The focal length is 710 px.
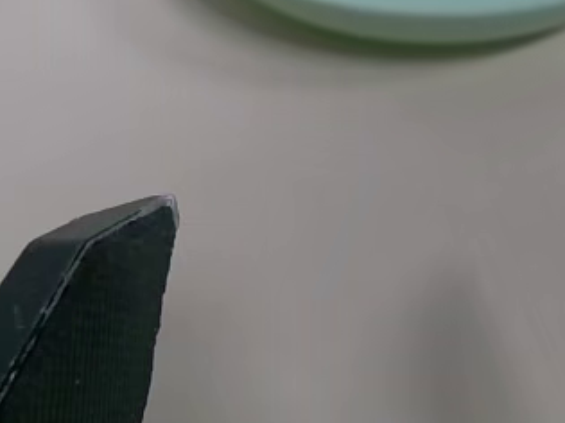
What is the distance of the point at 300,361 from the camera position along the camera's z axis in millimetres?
151

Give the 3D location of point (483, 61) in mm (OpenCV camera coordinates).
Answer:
(63, -47, 216)

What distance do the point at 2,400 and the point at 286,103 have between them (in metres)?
0.158

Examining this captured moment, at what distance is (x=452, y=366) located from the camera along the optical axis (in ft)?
0.488

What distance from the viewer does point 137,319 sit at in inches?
3.51

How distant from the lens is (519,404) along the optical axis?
141 millimetres

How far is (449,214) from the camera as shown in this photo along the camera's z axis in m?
0.176

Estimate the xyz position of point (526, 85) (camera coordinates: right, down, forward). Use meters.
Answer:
(0.074, -0.038, 0.207)

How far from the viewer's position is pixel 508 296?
15.8cm

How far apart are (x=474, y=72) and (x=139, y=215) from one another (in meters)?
0.150

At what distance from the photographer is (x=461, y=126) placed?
0.198 m

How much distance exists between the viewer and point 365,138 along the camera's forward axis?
0.650 feet

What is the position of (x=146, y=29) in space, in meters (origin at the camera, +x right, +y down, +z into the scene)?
(-0.045, -0.061, 0.241)

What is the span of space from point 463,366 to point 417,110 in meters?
0.084

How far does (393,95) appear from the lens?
0.687ft
